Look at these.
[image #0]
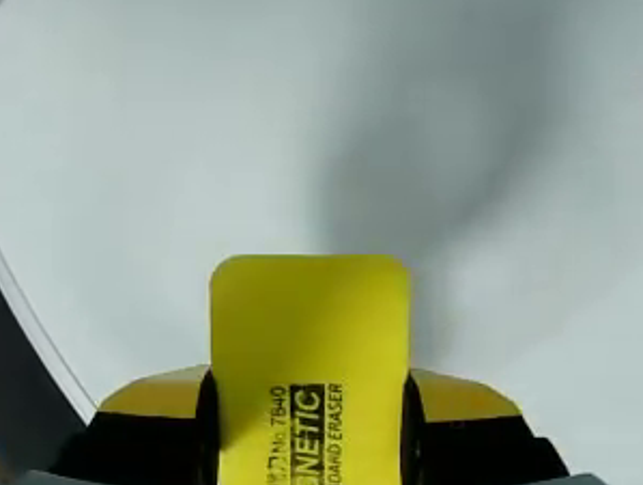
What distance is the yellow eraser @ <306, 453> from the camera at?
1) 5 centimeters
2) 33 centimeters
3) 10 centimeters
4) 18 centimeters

3

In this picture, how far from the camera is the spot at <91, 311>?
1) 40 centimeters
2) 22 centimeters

2

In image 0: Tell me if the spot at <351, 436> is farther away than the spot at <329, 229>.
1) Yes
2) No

2

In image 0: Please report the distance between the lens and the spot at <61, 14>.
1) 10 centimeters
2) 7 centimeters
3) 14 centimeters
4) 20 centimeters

4

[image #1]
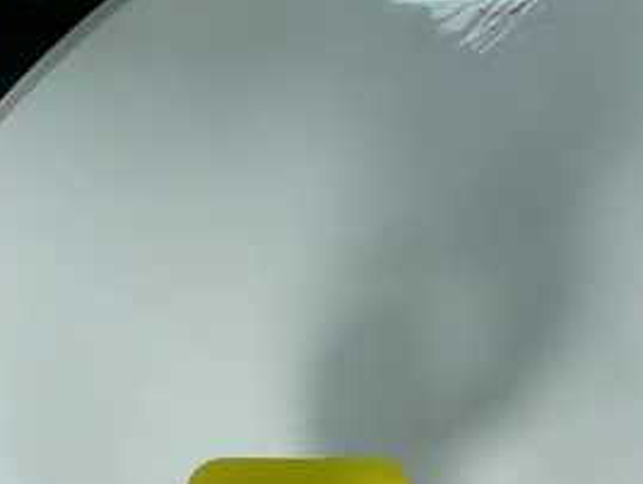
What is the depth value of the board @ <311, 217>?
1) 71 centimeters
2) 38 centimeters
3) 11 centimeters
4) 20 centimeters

4

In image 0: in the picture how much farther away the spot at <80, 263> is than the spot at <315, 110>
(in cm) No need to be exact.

3 centimeters.

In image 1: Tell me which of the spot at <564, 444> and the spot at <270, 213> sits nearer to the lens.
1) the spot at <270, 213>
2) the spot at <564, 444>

2

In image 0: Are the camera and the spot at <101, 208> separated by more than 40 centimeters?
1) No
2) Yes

1

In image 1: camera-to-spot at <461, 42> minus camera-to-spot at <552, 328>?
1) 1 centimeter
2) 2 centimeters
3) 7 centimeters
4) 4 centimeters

4

